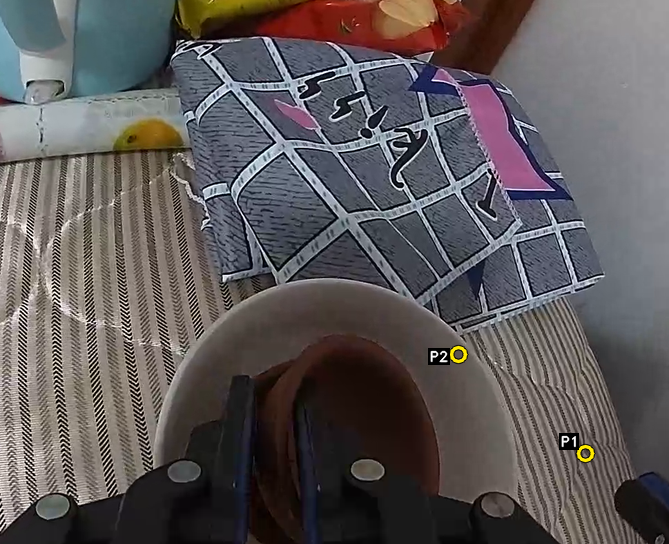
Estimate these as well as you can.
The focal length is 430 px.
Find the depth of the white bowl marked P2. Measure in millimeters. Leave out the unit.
155

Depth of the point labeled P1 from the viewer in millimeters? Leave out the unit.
234

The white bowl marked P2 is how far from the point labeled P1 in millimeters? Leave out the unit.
175

